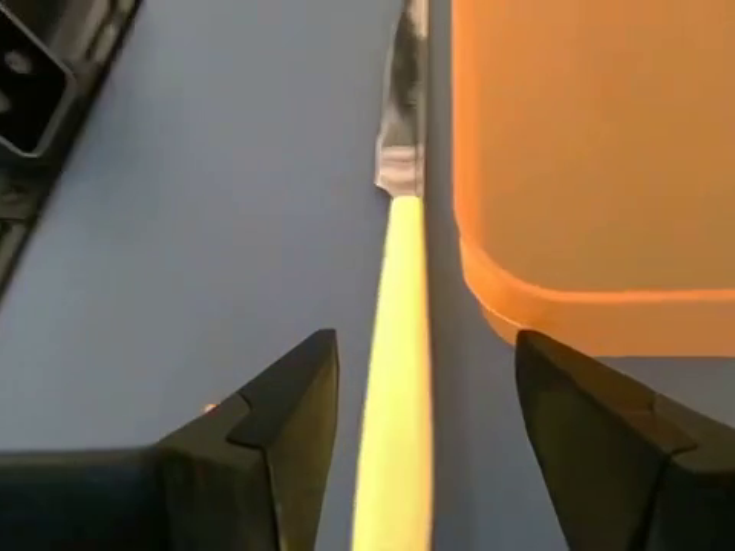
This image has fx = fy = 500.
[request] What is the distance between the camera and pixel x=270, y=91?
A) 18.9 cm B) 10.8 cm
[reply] A
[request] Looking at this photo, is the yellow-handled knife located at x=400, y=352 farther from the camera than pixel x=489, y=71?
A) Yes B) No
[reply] B
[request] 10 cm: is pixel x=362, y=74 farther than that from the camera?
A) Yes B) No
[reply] A
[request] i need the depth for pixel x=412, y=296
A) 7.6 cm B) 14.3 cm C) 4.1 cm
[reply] B
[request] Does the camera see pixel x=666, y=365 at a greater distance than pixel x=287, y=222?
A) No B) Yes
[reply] A
